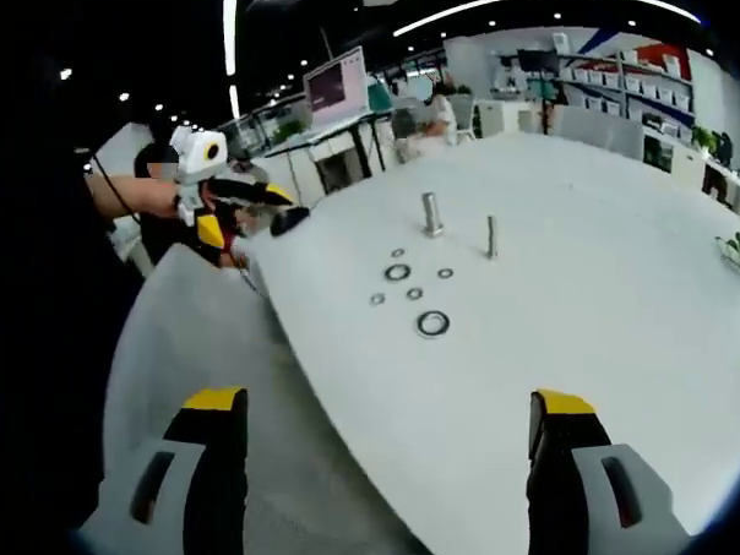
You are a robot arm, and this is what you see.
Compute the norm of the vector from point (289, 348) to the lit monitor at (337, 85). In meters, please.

Straight line: 0.855 metres.

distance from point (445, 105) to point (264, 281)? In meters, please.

Straight line: 2.092 metres.

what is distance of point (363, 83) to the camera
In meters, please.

About 0.642 metres.

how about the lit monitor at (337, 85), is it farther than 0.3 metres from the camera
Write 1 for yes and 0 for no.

1

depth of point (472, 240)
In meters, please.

Looks like 0.345 metres.

